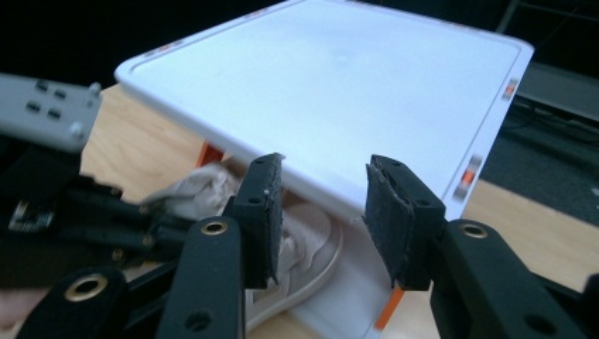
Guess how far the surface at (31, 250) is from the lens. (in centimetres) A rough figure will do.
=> Approx. 14 cm
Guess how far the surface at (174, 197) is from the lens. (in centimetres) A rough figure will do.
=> Approx. 23 cm
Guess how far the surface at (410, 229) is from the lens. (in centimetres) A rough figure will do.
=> Approx. 7 cm
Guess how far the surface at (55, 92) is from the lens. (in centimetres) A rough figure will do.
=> Approx. 15 cm
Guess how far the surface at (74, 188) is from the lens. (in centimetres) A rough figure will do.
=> Approx. 18 cm
